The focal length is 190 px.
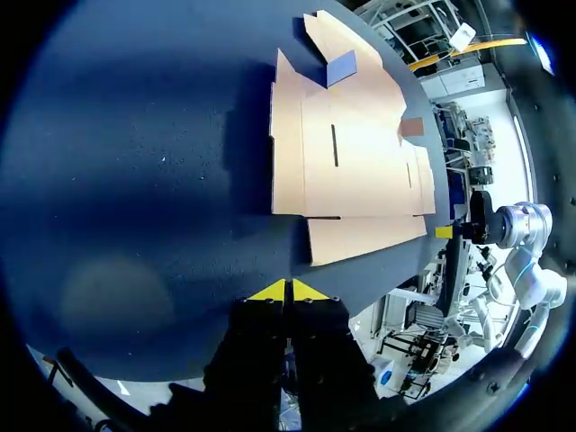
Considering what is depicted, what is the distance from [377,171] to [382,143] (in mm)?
51

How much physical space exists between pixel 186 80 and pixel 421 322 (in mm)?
2218

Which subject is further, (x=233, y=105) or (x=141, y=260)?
(x=233, y=105)

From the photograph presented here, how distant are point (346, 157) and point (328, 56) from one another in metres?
0.139

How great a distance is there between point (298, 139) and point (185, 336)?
0.165 m

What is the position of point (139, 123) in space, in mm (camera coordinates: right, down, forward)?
(-94, -55, 82)

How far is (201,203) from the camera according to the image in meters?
0.106

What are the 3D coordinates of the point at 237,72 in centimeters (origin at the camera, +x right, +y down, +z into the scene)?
(-4.2, -11.1, 11.9)

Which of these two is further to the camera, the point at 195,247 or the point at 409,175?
the point at 409,175

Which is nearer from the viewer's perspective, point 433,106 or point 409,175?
point 409,175

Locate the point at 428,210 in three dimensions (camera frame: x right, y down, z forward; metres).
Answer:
(0.264, -0.002, 0.292)

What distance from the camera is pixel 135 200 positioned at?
3.27 inches

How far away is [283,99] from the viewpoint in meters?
0.119

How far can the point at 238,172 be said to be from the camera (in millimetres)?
120

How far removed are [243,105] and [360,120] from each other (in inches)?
5.70

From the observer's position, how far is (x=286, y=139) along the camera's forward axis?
12.3 centimetres

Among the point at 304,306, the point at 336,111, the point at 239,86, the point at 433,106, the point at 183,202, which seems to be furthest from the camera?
the point at 433,106

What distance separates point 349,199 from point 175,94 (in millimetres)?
172

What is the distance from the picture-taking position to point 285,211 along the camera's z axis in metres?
0.118

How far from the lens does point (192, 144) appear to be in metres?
0.103

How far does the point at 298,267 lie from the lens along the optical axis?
143 millimetres

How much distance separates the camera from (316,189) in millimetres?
152

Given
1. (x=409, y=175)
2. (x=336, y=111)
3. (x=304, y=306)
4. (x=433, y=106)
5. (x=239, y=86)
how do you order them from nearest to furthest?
1. (x=304, y=306)
2. (x=239, y=86)
3. (x=336, y=111)
4. (x=409, y=175)
5. (x=433, y=106)
